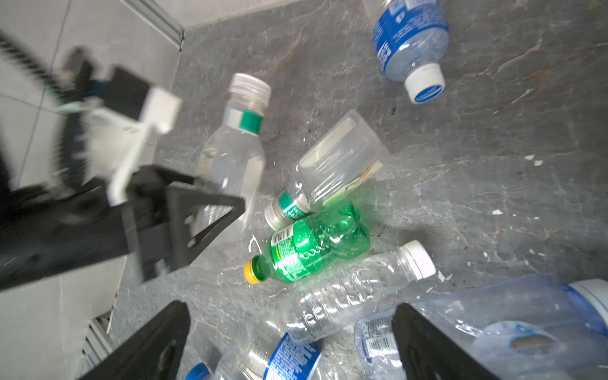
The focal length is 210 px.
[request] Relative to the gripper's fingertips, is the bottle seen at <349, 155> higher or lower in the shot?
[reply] In the shot, the bottle seen at <349, 155> appears higher than the gripper's fingertips.
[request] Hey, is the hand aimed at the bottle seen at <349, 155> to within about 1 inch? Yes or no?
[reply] No.
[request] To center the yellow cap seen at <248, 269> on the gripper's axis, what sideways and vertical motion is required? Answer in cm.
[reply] You'd move 5.2 centimetres left and 12.2 centimetres down.
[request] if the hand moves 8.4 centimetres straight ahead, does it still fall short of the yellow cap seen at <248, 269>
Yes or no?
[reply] Yes.
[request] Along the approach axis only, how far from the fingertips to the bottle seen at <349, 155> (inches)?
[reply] 5.7 inches from the fingertips.
